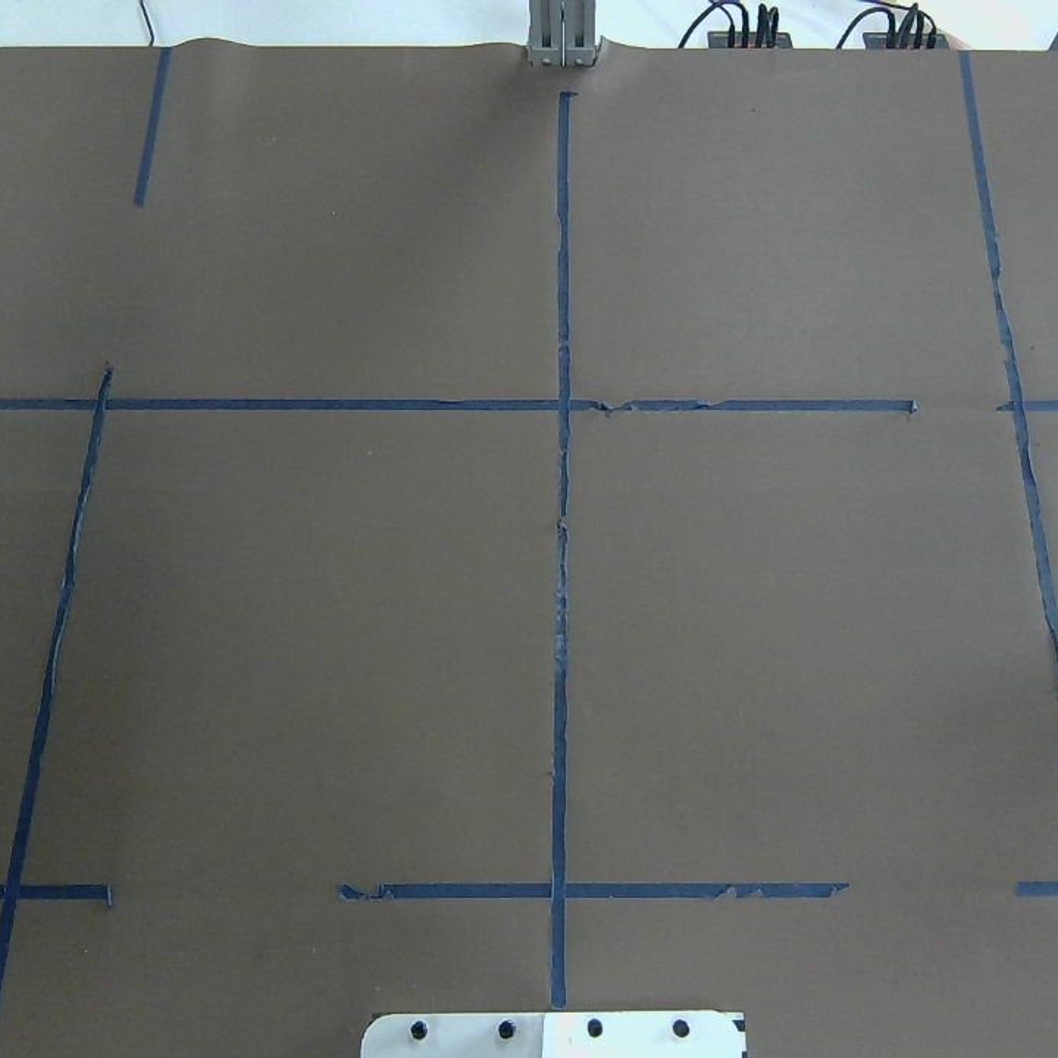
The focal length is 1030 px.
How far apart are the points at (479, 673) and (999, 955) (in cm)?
43.5
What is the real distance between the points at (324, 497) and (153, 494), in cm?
14.2
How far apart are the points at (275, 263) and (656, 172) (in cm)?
36.9
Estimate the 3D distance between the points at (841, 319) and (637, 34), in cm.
49.4
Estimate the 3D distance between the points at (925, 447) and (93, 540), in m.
0.707
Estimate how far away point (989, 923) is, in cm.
75.4
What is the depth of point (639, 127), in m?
1.009
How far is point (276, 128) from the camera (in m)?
0.997
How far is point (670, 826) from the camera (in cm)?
77.4
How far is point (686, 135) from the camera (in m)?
1.002
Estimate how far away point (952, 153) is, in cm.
99.6
